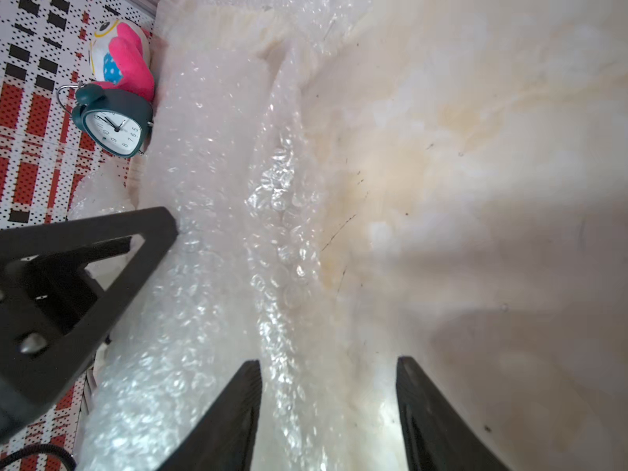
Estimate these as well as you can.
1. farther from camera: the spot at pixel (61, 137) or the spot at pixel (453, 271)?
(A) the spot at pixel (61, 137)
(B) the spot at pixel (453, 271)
A
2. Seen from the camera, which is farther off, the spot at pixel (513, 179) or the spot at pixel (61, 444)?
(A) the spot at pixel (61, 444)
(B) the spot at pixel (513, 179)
A
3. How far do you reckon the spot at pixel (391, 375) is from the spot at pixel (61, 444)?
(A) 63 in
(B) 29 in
B
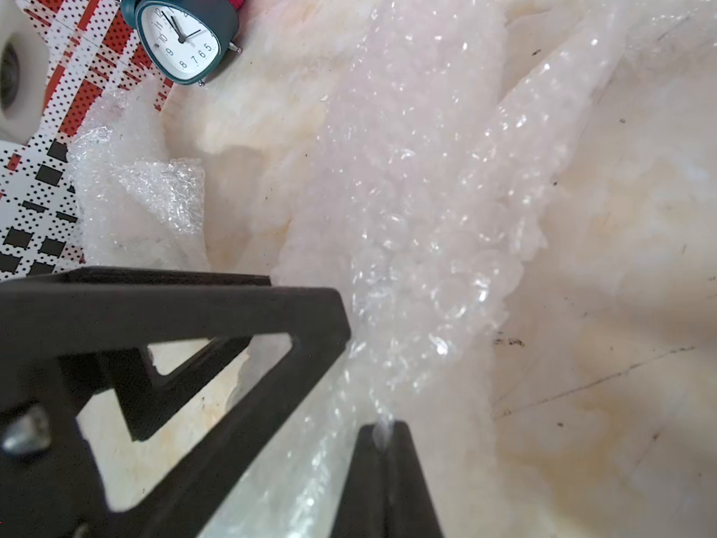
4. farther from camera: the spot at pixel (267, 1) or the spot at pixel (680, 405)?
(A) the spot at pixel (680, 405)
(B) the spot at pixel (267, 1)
B
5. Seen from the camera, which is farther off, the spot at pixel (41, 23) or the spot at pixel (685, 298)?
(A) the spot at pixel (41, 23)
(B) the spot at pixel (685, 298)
A
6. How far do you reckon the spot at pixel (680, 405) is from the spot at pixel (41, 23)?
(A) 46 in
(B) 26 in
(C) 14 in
B
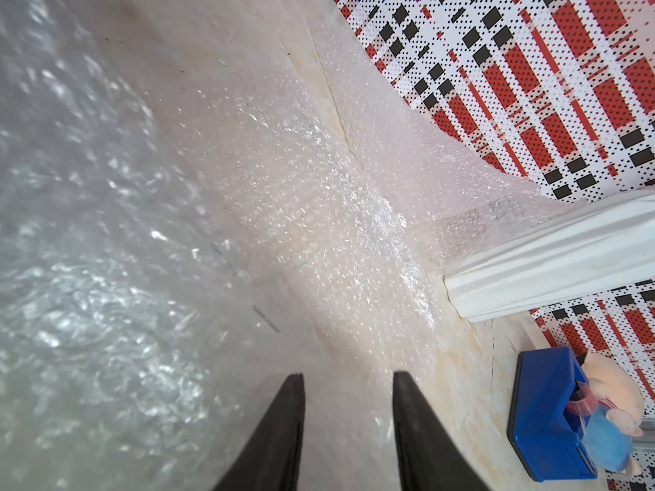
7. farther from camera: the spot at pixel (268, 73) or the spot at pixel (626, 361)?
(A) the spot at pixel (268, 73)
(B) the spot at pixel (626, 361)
B
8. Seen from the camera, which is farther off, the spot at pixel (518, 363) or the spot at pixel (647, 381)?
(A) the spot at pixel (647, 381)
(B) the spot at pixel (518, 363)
A
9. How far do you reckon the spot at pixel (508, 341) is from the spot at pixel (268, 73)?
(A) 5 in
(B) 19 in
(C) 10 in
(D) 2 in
B
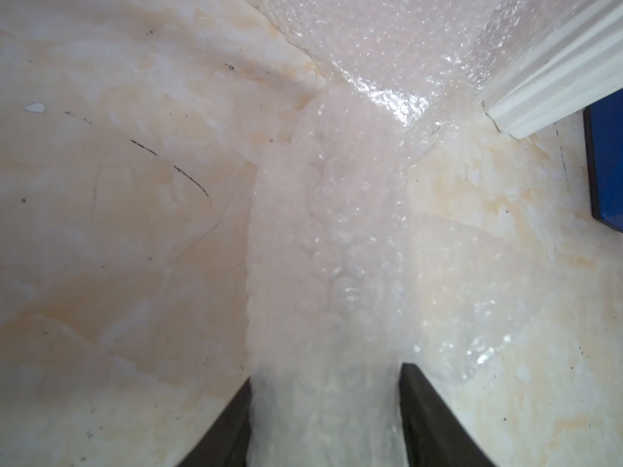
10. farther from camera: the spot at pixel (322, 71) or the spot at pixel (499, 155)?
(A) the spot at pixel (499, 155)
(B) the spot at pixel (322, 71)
A
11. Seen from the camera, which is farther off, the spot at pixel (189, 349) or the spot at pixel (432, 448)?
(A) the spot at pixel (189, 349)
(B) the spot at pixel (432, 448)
A
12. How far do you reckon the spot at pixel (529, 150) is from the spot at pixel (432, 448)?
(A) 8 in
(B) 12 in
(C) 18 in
B
